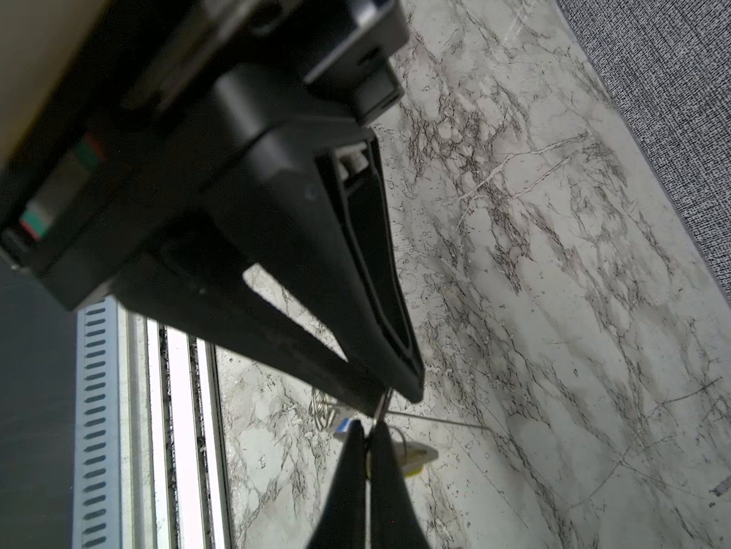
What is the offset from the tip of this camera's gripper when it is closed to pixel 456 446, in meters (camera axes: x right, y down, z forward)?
(0.103, 0.134, 0.255)

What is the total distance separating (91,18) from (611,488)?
1.713ft

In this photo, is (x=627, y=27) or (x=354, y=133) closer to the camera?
(x=354, y=133)

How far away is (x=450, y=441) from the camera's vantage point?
35.1 centimetres

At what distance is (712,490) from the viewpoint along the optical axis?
36.7 centimetres

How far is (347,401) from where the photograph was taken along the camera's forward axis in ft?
0.293

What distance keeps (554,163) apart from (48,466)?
28.36 inches

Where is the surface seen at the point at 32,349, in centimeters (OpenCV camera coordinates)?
(-35.2, 7.4, 33.3)

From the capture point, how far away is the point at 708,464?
1.231ft

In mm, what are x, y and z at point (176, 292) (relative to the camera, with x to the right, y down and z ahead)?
(-41, 3, 67)

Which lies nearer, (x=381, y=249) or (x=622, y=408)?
(x=381, y=249)

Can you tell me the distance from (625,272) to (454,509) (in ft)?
1.259

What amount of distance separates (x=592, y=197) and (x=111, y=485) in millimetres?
694

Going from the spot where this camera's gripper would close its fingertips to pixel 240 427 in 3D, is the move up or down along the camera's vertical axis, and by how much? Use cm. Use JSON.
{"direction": "down", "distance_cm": 10.4}

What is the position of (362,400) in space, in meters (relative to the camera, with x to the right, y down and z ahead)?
(-0.001, 0.034, 0.091)

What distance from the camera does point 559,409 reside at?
14.73 inches

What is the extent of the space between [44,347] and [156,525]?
0.693ft

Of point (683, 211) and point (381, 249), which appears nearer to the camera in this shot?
point (381, 249)

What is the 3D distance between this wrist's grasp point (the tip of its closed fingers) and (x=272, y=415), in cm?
28.1

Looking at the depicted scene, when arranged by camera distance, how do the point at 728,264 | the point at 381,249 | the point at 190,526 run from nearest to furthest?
the point at 381,249
the point at 190,526
the point at 728,264

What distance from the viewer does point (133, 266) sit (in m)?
0.064

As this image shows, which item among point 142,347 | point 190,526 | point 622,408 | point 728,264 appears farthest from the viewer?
point 728,264

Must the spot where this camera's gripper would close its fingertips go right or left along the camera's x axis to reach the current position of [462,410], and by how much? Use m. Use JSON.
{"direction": "right", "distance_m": 0.113}

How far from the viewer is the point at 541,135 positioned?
496 mm

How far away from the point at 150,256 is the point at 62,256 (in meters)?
0.021

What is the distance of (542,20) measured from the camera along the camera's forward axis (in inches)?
22.91

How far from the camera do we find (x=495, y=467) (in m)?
0.349
